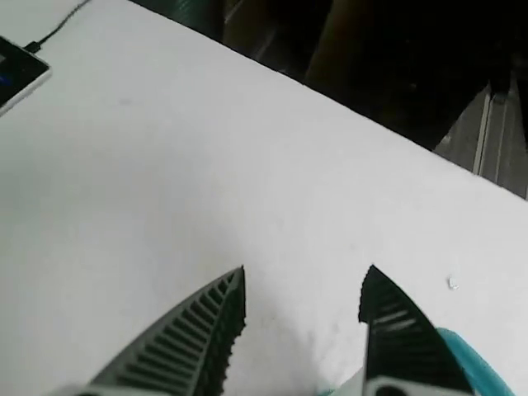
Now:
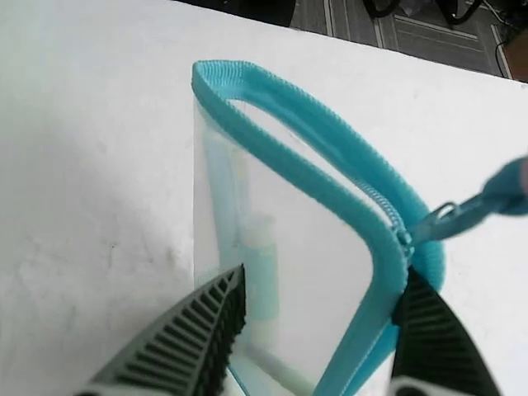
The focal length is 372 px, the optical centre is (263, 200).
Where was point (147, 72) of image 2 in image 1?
[337, 155]
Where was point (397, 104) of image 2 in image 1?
out of view
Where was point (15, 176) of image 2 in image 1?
[217, 208]
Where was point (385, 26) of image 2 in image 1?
out of view
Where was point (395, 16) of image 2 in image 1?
out of view
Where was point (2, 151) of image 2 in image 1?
[214, 185]
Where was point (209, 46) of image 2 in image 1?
[393, 148]
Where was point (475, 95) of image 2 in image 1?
out of view
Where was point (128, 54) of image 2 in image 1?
[326, 136]
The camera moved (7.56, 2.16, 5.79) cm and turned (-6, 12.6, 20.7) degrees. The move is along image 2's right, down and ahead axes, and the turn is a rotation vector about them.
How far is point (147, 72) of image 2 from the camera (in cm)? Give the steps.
Same point in image 1: (337, 155)
Lens distortion: small
With the camera's turn undone = (337, 155) rotated by (6, -12.6, -20.7) degrees = (229, 108)
Disparity in x = 229 - 147 = 82 px
Pixels from centre = 229 - 263 = -34 px
Depth = (focal length * move right - pixels from centre * move ahead) / disparity = (372 * 7.56 - (-34) * 5.79) / 82 = (2812.32 - (-196.86)) / 82 = 3009.18 / 82 = 36.7 cm
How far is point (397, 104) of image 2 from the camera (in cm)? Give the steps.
Same point in image 1: out of view, so can't triangulate
Estimated depth ~ 42.5 cm
